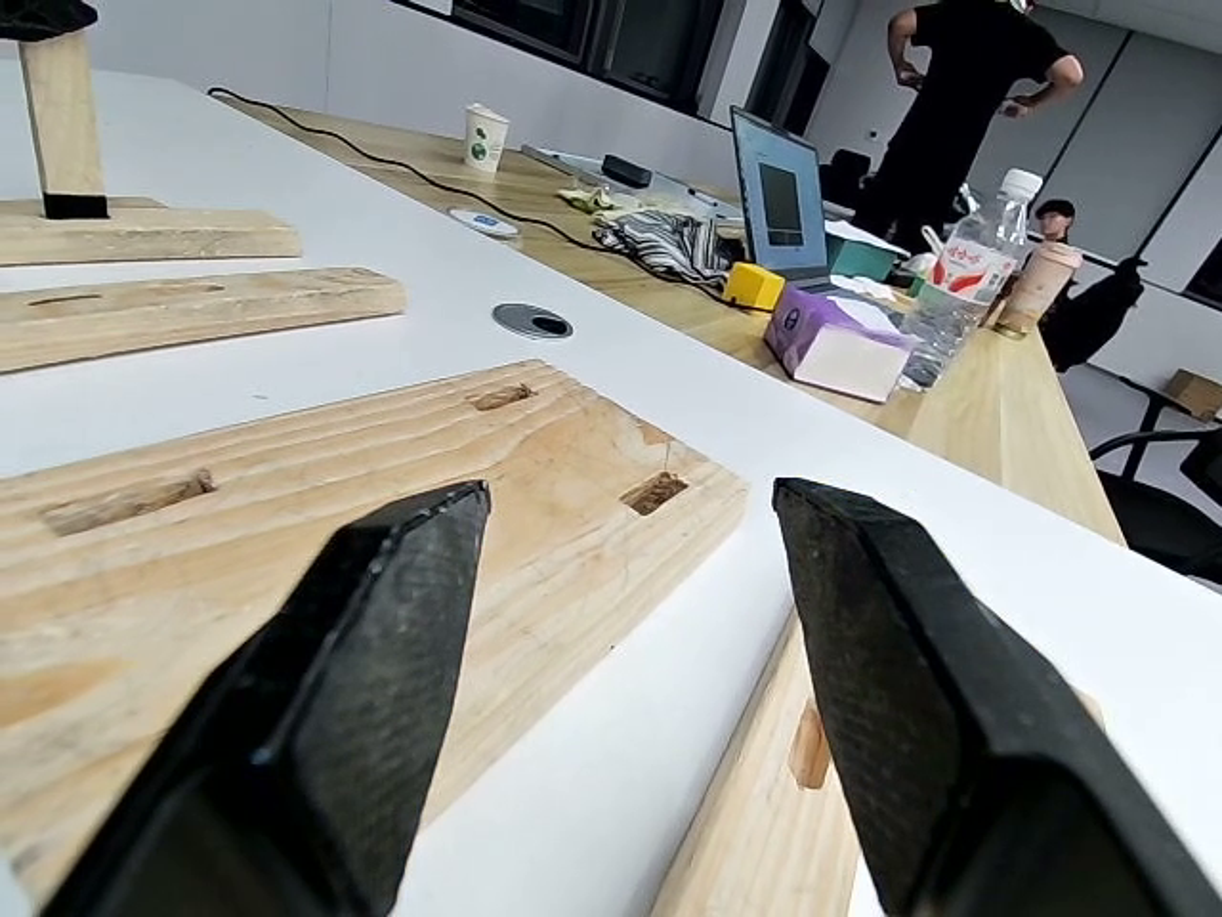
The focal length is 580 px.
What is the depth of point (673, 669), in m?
0.198
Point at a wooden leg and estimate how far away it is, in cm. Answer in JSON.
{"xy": [58, 75], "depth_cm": 28.4}
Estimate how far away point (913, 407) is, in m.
0.587
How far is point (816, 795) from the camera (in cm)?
14.7
